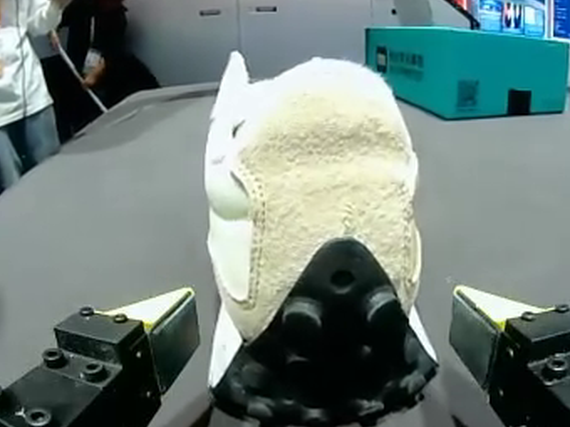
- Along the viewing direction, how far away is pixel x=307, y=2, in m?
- 2.311 m or so.
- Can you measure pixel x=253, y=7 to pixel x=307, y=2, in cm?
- Close to 40.8 cm.
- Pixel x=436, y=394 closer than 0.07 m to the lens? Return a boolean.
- false
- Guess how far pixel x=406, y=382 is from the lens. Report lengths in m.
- 0.115 m from the camera.
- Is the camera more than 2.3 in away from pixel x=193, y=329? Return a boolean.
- true
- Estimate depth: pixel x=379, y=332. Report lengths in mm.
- Somewhere near 87 mm.
